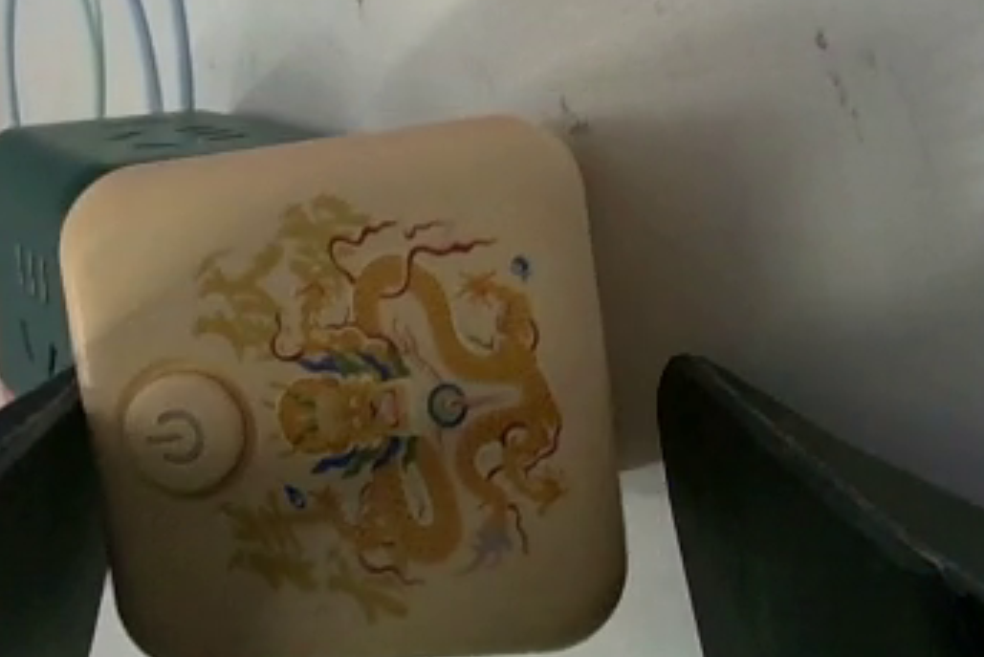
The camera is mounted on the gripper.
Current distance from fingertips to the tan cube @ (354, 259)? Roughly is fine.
4 cm
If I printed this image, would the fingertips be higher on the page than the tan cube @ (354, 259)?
no
